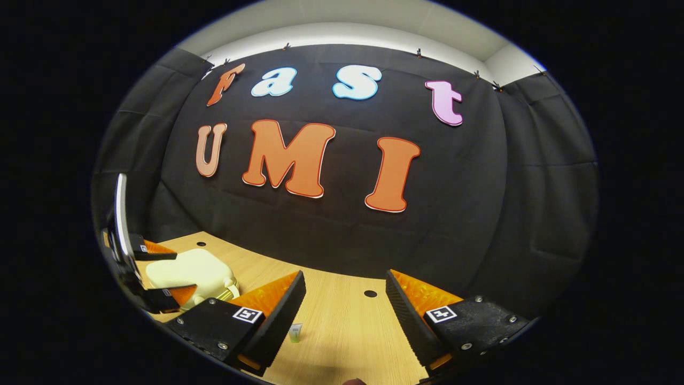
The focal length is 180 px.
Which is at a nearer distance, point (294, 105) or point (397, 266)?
point (294, 105)

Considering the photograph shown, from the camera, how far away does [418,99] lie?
538 millimetres

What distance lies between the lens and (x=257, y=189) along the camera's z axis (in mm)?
635

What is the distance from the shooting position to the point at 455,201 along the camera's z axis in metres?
0.583

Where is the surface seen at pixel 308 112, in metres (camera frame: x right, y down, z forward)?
(-0.140, -0.373, 0.579)

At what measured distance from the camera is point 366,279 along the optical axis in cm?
67.5

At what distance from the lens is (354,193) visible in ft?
1.997

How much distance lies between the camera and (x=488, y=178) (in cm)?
55.3

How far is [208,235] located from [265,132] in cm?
71.3

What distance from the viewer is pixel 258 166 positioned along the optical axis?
0.614m

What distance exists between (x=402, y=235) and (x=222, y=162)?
859mm

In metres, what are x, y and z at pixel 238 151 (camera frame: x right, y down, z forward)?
(-0.458, -0.224, 0.617)

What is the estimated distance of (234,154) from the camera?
2.035 feet

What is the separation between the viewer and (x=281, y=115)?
588mm

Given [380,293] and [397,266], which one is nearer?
[380,293]

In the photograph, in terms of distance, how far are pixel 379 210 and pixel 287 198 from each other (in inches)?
13.67

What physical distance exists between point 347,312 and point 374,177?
0.531 m

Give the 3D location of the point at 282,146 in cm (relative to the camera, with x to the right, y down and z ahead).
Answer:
(-23.4, -21.9, 59.6)

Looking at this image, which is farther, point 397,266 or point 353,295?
point 397,266

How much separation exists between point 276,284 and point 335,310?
0.472 meters

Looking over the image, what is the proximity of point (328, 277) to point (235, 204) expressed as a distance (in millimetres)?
546
